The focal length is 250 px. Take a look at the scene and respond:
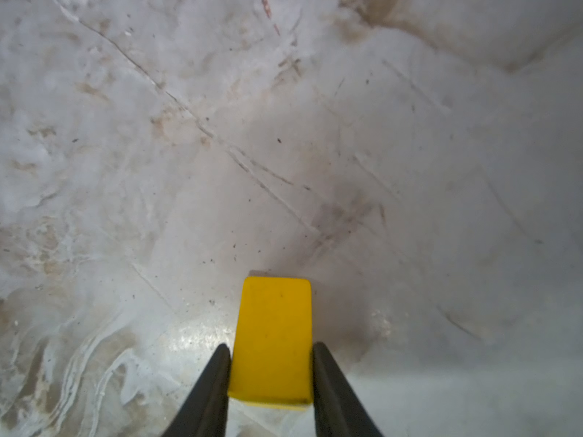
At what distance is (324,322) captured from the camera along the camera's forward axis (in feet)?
0.357

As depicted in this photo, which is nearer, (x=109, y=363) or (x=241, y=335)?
(x=241, y=335)

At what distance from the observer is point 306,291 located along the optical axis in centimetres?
10.3

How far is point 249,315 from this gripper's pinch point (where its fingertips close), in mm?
16

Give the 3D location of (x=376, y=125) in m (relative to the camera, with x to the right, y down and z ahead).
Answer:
(0.032, -0.034, 0.098)

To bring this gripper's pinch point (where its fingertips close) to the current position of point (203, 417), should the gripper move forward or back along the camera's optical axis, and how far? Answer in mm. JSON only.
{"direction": "back", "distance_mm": 34}

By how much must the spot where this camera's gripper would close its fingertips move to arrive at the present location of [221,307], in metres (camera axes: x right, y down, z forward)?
(-0.024, -0.010, 0.018)

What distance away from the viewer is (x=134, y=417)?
0.409 ft

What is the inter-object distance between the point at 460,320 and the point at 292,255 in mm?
70

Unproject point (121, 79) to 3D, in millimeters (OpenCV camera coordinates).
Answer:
(-77, -59, 104)

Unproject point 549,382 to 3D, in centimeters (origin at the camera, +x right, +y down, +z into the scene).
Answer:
(9.7, 5.8, 10.3)

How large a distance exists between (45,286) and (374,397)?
17.1 centimetres

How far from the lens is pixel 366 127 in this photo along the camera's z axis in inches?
3.86

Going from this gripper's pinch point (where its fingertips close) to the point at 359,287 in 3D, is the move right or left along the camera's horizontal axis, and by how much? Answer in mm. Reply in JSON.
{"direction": "right", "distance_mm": 37}

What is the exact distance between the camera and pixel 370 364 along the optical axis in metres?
0.109

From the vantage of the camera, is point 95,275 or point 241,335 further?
point 95,275

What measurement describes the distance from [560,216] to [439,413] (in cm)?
8.5

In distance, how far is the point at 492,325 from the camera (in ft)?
0.337

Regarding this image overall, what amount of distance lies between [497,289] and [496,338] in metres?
0.019

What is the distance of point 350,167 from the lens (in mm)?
100

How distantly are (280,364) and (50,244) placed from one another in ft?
0.425

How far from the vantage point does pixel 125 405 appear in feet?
0.408

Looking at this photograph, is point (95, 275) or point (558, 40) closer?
point (558, 40)

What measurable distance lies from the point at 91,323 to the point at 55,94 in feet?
0.355

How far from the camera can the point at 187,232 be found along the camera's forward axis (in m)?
0.110
